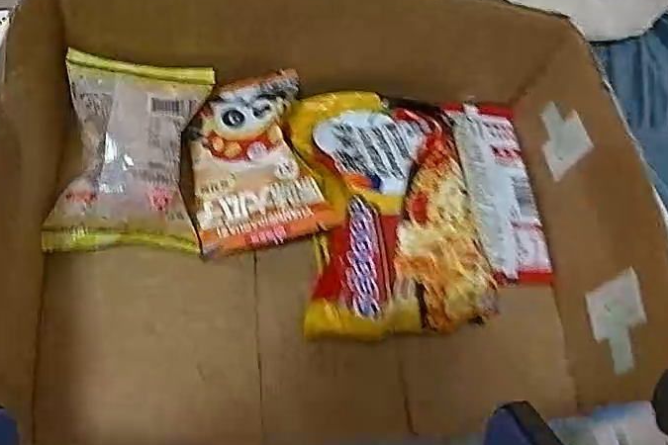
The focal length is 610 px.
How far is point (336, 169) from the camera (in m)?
0.352
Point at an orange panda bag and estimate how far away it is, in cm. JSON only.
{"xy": [255, 176], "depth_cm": 34.9}
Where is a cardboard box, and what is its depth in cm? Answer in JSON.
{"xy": [137, 384], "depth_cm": 31.2}
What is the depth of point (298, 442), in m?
0.310
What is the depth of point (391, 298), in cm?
32.1
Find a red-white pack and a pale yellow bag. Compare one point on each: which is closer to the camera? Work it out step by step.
Red-white pack: at (508, 186), depth ≈ 39.4 cm
Pale yellow bag: at (127, 166), depth ≈ 31.7 cm
Depths: 31.7 < 39.4
Closer to the camera: pale yellow bag
